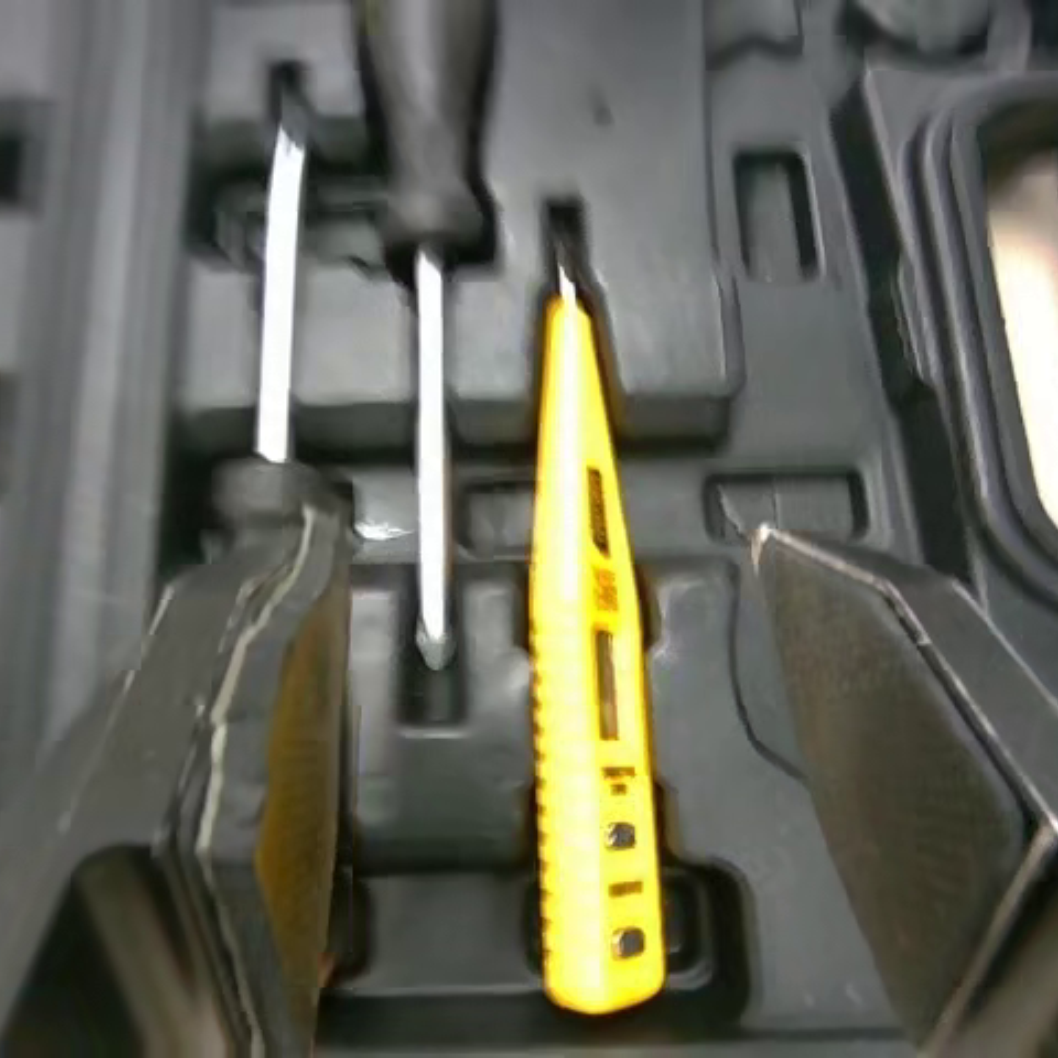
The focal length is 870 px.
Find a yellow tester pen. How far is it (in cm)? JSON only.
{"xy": [605, 946], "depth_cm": 11.8}
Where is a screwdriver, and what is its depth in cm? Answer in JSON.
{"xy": [428, 45], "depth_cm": 15.8}
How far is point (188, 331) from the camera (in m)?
0.152
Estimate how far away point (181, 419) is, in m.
0.148
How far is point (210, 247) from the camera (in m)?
0.161
